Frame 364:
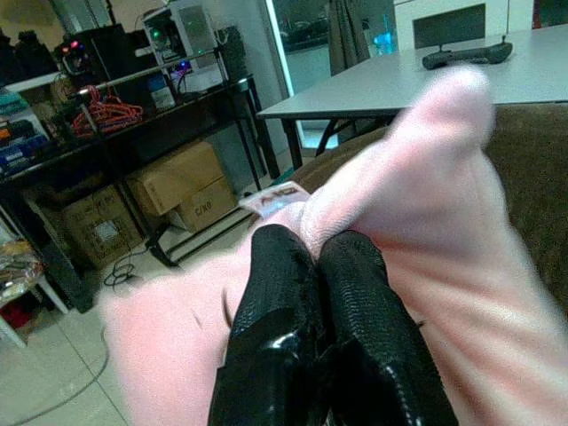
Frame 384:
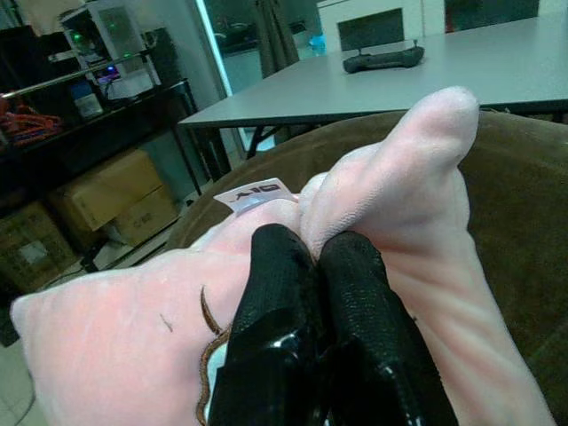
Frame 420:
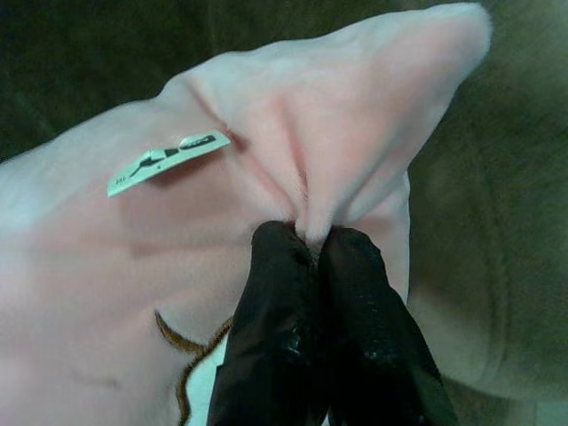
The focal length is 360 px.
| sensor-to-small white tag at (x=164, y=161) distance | 10.8 centimetres |
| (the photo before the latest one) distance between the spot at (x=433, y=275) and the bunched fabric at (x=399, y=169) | 4.1 centimetres |
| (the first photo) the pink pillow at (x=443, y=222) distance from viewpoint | 10.1 centimetres |
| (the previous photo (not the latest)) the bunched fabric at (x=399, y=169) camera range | 8.9 centimetres |
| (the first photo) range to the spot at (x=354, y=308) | 6.4 centimetres |
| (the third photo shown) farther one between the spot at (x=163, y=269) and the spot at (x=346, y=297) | the spot at (x=163, y=269) |
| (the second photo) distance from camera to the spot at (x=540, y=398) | 11.6 centimetres |
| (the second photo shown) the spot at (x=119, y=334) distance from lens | 15.3 centimetres |
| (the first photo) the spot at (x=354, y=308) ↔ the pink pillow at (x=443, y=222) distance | 5.1 centimetres |
